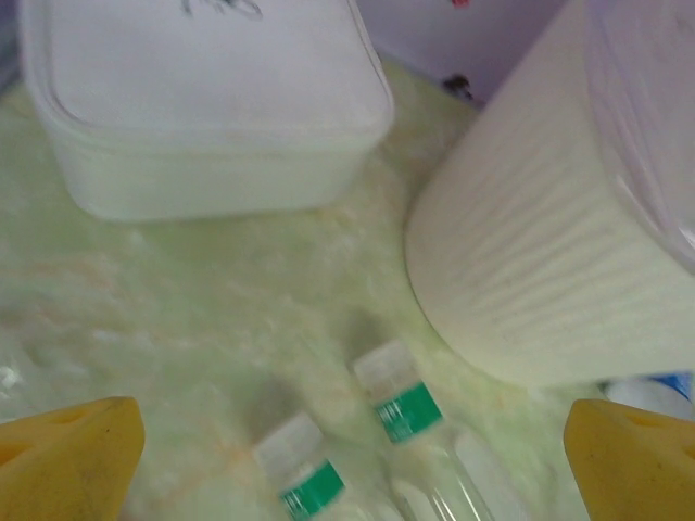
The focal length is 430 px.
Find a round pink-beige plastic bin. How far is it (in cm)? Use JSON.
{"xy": [532, 250], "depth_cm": 22.9}
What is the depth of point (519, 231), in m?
0.235
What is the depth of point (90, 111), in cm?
22.9
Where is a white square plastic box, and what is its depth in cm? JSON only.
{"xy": [206, 109], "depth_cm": 25.5}
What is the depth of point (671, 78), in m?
0.147
